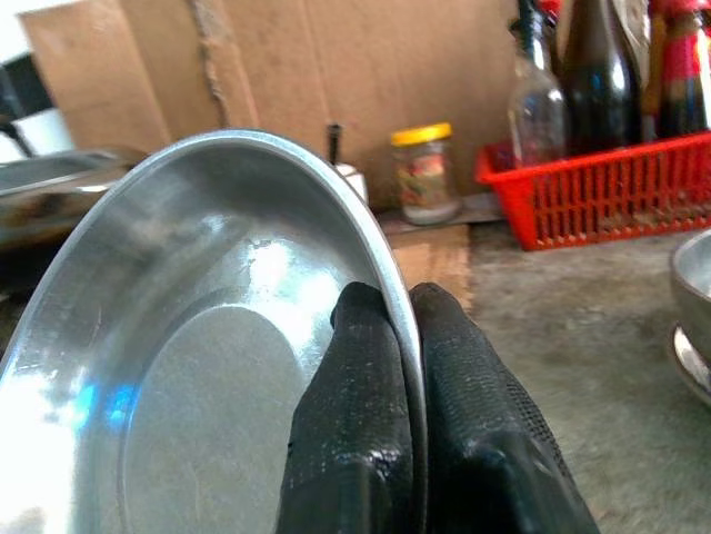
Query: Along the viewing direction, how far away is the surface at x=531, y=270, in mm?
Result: 372 millimeters, roughly.
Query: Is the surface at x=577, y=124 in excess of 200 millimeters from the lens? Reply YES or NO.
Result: YES.
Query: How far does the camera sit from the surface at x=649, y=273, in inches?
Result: It's roughly 12.5 inches from the lens.
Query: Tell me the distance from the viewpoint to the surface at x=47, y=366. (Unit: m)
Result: Estimated at 0.162 meters.
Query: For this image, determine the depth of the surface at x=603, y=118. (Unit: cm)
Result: 38.7 centimeters from the camera.
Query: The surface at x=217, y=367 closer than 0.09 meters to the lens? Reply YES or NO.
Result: NO.
